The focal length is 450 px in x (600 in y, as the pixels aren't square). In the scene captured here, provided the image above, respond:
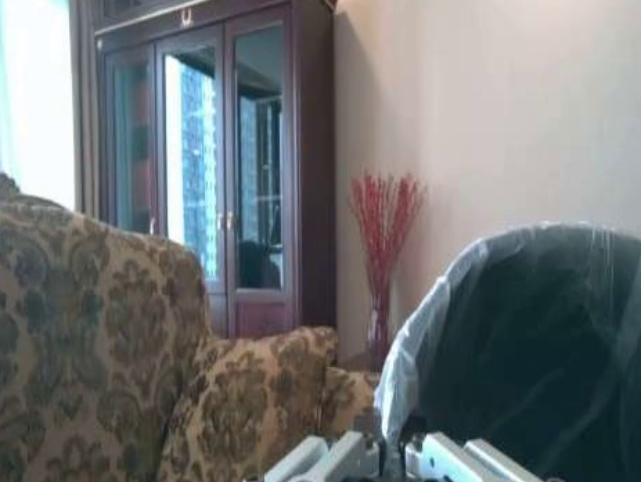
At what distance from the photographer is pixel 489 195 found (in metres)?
2.307

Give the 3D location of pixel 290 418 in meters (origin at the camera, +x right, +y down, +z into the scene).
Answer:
(-0.067, 0.306, 1.032)

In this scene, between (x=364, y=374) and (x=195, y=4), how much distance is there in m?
2.157

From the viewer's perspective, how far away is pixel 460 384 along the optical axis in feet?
0.785

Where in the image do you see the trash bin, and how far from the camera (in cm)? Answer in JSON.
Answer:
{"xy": [609, 410], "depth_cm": 24.3}

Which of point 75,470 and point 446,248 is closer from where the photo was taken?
point 75,470

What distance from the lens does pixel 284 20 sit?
2446mm

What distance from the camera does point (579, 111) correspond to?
2.111 metres

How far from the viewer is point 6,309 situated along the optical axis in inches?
37.44

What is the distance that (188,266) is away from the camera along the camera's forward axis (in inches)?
54.90

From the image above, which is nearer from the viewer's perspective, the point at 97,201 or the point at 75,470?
the point at 75,470

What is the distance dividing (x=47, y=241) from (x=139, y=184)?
2.146m

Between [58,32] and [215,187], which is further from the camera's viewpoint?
[58,32]

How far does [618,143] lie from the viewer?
202.2 cm

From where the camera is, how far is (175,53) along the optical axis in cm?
286.5

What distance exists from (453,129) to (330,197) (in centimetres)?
75.9

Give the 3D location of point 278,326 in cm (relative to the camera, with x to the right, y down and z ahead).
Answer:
(-21.1, 33.8, 241.2)

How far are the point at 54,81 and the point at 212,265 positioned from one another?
56.41 inches
